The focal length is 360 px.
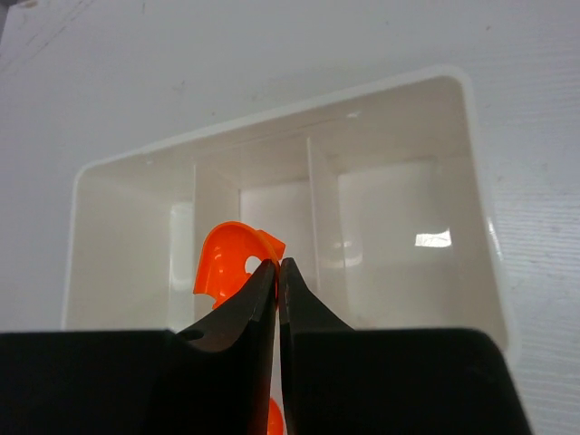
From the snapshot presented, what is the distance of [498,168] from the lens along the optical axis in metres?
0.238

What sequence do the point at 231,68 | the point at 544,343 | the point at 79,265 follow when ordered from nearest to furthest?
1. the point at 544,343
2. the point at 79,265
3. the point at 231,68

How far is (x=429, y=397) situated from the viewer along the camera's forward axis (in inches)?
1.17

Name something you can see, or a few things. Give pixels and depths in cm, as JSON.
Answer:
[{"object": "tray", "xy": [471, 163], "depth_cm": 16.2}]

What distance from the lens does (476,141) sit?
6.27 inches

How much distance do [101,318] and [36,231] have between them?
23.1 cm

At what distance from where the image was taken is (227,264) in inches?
6.40

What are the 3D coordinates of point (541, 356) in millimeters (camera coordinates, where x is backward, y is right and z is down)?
(-210, 148, 81)

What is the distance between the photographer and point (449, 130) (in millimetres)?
201

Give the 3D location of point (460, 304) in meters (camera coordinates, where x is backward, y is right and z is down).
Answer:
(-0.231, 0.110, 0.055)

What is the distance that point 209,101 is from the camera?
0.350 meters

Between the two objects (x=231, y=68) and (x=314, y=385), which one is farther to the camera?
(x=231, y=68)

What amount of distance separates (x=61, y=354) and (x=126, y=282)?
0.280 m

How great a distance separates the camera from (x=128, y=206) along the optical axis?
297mm

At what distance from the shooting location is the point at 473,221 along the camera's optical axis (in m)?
0.172

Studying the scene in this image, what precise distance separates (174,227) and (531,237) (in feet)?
0.928

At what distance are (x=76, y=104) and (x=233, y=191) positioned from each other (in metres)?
0.281

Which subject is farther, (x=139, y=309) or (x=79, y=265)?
(x=139, y=309)
